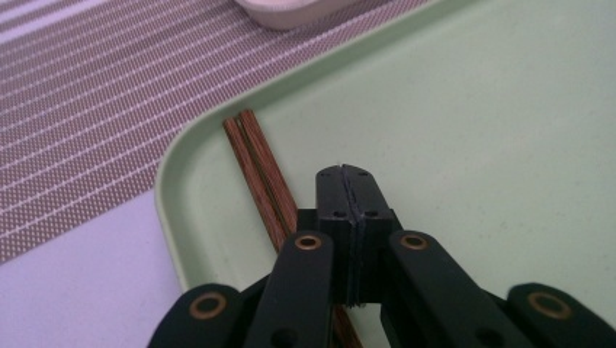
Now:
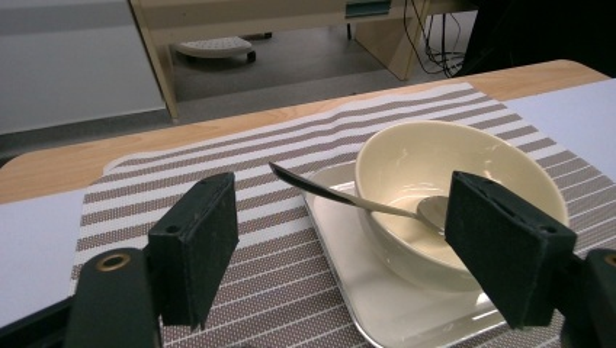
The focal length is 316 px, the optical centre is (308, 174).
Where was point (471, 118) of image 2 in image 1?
out of view
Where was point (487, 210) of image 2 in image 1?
on the gripper
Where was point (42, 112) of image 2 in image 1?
out of view
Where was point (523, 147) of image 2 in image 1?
out of view
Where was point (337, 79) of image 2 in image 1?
out of view
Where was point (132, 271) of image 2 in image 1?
on the gripper
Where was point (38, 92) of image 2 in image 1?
out of view
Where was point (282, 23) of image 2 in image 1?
out of view
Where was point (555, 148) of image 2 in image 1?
out of view
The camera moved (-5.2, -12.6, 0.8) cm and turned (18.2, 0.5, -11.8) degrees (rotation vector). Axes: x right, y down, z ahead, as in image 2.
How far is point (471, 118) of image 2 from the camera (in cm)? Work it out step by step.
In image 1: out of view, so can't triangulate
Depth ≈ 35.2 cm
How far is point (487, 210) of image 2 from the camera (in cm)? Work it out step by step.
In image 1: it moves with the camera, so can't triangulate
Depth ≈ 8.2 cm
